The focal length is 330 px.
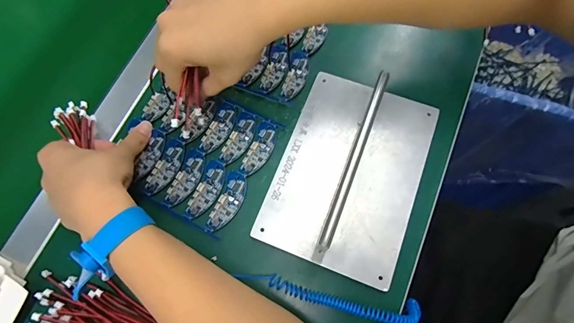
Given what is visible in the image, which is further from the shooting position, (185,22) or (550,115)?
(550,115)

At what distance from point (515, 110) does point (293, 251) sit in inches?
18.70

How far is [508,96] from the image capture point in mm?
541

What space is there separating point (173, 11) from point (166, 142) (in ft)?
0.476

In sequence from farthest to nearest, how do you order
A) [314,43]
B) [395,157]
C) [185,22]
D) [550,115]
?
[550,115] > [314,43] > [395,157] > [185,22]

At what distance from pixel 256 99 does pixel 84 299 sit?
26.6 centimetres

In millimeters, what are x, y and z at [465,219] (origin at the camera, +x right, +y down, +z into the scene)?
(255, 83, 472)

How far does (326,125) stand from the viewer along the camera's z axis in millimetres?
358

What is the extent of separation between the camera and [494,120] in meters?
0.590

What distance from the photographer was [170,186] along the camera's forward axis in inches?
13.64

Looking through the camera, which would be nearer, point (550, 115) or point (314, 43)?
point (314, 43)

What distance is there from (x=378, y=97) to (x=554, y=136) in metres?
0.478

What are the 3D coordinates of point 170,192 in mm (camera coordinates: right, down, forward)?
(-122, 32, 345)

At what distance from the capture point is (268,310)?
271mm

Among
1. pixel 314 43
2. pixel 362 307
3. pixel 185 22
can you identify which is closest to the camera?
pixel 185 22

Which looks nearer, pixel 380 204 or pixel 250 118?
pixel 380 204

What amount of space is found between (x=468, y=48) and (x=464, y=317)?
0.347 m

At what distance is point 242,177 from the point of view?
0.349 m

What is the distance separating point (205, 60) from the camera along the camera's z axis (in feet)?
0.914

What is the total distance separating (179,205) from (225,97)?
13.1 centimetres

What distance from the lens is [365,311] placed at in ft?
1.013

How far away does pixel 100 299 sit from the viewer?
0.320 meters

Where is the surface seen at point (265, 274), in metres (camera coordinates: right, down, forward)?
(-0.021, 0.112, 0.330)
